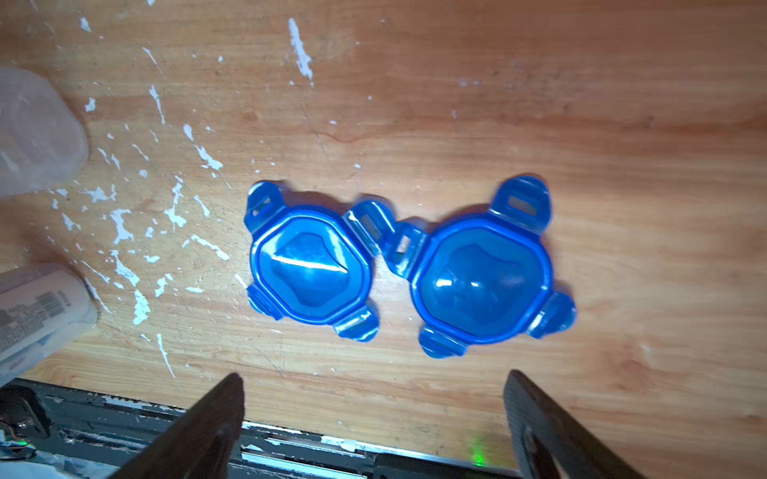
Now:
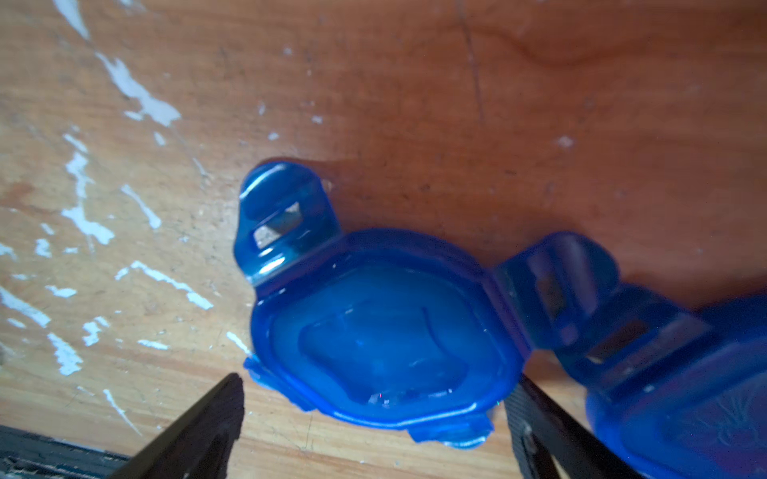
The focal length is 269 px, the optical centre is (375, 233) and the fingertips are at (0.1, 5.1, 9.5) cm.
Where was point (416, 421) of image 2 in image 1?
[335, 315]
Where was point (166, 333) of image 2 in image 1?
[203, 280]
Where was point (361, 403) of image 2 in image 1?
[305, 305]
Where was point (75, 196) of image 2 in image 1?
[172, 203]
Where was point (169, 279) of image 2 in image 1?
[209, 243]
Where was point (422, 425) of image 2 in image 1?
[339, 318]
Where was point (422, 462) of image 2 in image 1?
[349, 366]
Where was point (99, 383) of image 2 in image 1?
[156, 328]
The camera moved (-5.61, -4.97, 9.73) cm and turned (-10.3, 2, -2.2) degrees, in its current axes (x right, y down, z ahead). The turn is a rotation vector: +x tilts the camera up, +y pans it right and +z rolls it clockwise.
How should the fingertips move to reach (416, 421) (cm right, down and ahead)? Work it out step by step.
Match in image 1: (335, 315)
Lens distortion: small
With the camera's turn undone = (335, 315) rotated by (10.3, -2, 2.2) degrees = (325, 263)
Parallax in y = 263 - 421 = -158 px
Pixels from centre = 263 - 233 = 30 px
Depth = (focal length * move down - pixels from centre * move ahead) / parallax = (269 * (-4.97) - 30 * 9.73) / (-158) = (-1336.93 - 291.9) / (-158) = -1628.83 / (-158) = 10.3 cm
Right of the camera: about 1.6 cm
Down from the camera: about 6.7 cm
Offset = (right, down, depth) - fingertips = (1.6, 6.7, 10.3) - (0.1, 5.1, 9.5) = (1.5, 1.6, 0.8) cm
Between the fingers? no
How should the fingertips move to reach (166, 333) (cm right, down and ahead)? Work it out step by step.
Match in image 1: (203, 280)
Lens distortion: small
With the camera's turn undone = (203, 280) rotated by (10.3, -2, 2.2) degrees = (191, 225)
Parallax in y = 225 - 333 = -108 px
Pixels from centre = 225 - 233 = -8 px
Depth = (focal length * move down - pixels from centre * move ahead) / parallax = (269 * (-4.97) - (-8) * 9.73) / (-108) = (-1336.93 - (-77.84)) / (-108) = -1259.09 / (-108) = 11.7 cm
Right of the camera: about -9.1 cm
Down from the camera: about 4.1 cm
Offset = (right, down, depth) - fingertips = (-9.1, 4.1, 11.7) - (0.1, 5.1, 9.5) = (-9.2, -1.0, 2.2) cm
Between the fingers? no
